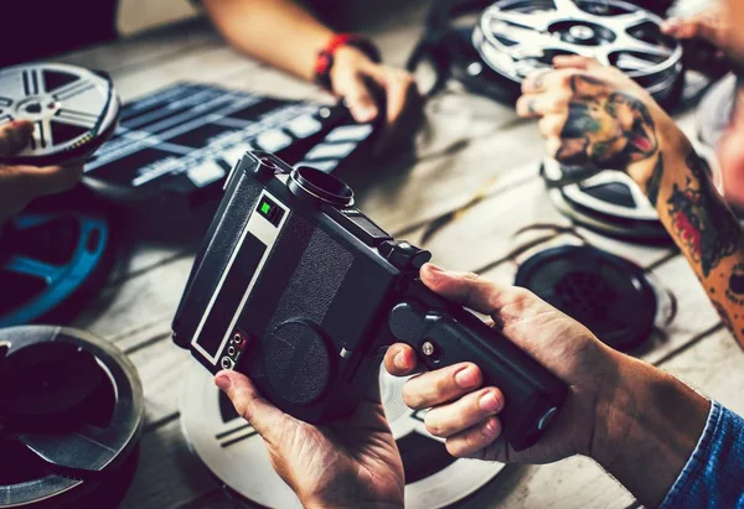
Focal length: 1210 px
- Guess how far the film reel at (x=594, y=291) is from the lens. Report lengths in cm. Roughly is fine.
- 91 cm
- Which is farther out, the camera grip at (x=491, y=361) or the metal film reel at (x=605, y=203)?
- the metal film reel
- The vintage camera at (x=334, y=304) or the red wristwatch at (x=331, y=51): which one is farther away from the camera?
- the red wristwatch
- What's the depth of the point at (x=654, y=177) in this frame (cm)? Roughly is fine.
- 91 cm
- The point at (x=55, y=42) and the camera lens at (x=319, y=187): which one is nearer to the camera?
- the camera lens at (x=319, y=187)
- what is distance of the point at (x=616, y=141) to the camera
Report lengths in cm. Roughly is fine.
- 92 cm
- What's the z-distance of the point at (x=490, y=216) from the camera (cm)? Roughly is fine.
- 102 cm
